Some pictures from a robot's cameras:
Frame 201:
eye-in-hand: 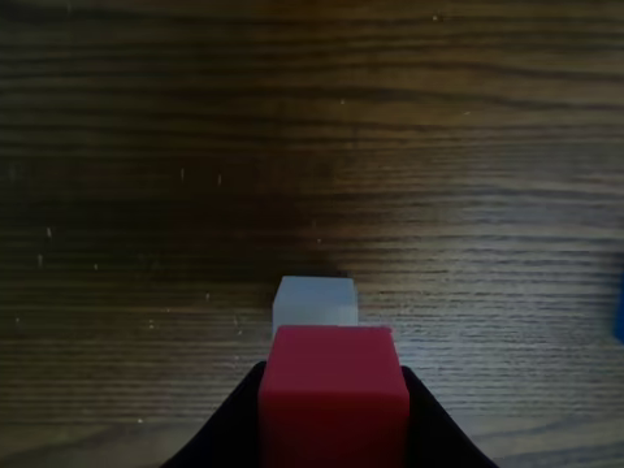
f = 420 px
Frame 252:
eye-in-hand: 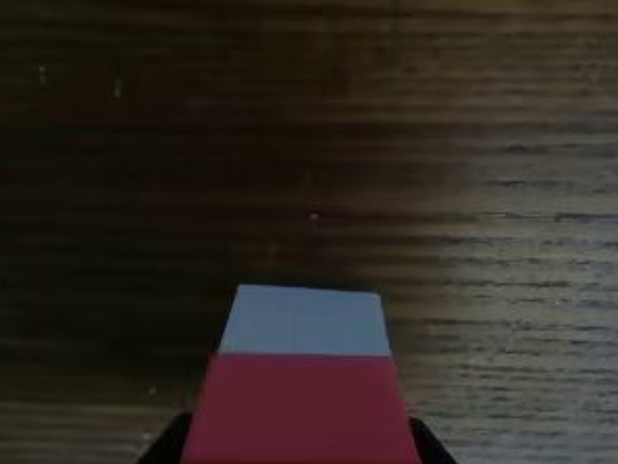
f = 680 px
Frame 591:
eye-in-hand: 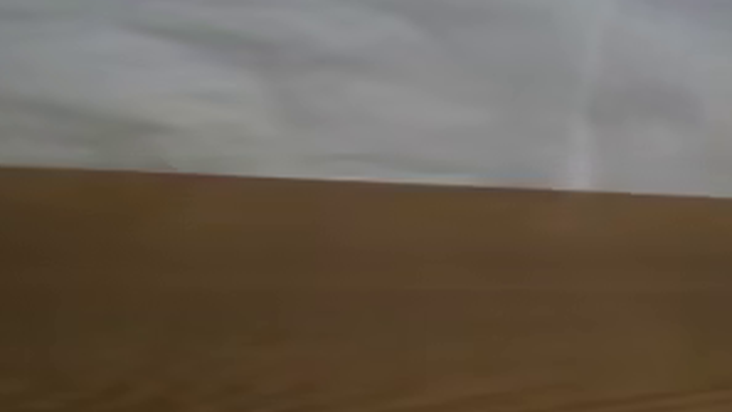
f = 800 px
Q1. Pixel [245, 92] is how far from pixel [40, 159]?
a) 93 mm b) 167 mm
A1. b

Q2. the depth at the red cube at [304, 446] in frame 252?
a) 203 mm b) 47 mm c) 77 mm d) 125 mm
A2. c

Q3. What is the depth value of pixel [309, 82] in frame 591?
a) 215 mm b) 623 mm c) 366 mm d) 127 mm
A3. b

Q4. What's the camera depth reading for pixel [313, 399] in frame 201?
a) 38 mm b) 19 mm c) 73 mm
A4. c

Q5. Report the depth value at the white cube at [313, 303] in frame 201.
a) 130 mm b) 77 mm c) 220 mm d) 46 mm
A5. a

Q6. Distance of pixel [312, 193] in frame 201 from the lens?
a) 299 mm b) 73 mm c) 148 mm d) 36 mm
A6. c

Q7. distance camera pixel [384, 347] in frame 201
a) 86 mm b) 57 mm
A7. a

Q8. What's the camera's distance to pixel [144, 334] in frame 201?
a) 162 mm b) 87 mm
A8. a

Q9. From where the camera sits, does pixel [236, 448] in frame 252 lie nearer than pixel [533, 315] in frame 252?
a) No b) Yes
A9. b

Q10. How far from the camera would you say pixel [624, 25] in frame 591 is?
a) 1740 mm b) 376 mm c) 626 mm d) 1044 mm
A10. c

